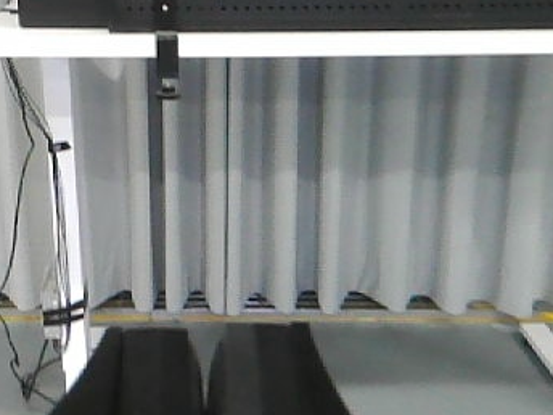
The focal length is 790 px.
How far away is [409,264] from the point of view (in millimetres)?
2016

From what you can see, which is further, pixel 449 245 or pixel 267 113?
pixel 449 245

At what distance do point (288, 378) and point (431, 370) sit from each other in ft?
5.94

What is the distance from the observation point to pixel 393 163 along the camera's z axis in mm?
1888

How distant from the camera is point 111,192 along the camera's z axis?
1876mm

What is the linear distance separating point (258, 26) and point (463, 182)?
0.99 m

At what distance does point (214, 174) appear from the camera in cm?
183.8

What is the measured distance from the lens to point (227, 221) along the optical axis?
188.4 centimetres

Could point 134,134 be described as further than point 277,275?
No

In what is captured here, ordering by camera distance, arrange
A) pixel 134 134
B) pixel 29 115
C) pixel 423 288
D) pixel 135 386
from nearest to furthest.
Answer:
pixel 135 386 → pixel 29 115 → pixel 134 134 → pixel 423 288

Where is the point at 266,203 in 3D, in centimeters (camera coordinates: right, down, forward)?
(-2.5, -1.0, 191.5)

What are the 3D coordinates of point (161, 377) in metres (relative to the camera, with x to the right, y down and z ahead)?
(-0.015, 0.022, 0.101)

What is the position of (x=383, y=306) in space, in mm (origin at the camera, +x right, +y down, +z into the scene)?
(268, 249, 2046)

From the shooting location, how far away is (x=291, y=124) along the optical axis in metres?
1.82

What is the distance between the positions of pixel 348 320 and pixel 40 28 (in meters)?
1.21

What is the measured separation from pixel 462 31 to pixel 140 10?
437 mm

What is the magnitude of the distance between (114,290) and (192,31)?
1.08m

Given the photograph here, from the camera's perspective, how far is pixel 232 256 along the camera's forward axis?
1912 millimetres

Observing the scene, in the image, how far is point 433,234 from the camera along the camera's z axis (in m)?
2.00

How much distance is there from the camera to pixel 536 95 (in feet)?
6.06

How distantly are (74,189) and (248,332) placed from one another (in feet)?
4.26

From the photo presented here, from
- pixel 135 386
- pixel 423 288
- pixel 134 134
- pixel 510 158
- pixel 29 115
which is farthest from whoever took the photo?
pixel 423 288
